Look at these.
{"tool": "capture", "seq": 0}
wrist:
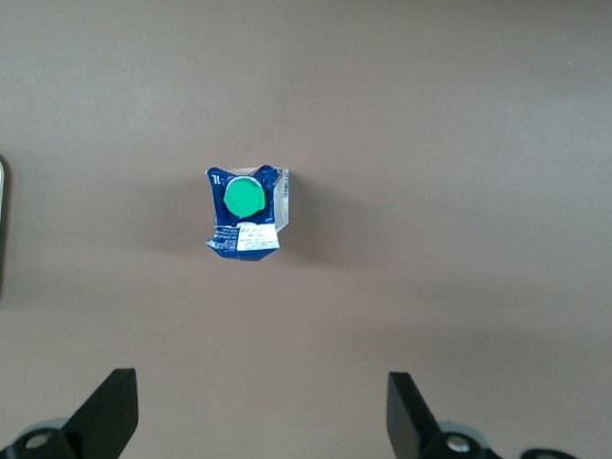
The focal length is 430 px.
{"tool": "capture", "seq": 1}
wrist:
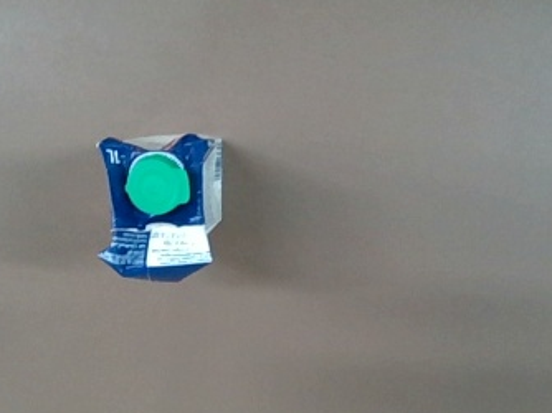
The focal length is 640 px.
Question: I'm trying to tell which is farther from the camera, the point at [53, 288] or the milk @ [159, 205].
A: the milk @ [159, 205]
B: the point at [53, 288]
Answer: B

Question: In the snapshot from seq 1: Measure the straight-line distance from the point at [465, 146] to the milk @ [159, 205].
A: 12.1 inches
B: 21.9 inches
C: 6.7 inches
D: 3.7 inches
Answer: A

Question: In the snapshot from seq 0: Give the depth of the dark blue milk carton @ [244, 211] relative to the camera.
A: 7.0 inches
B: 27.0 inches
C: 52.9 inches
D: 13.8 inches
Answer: D

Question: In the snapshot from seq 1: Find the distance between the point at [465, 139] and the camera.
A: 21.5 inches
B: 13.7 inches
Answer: A

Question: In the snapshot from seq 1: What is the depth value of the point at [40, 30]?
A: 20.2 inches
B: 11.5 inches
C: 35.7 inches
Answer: A

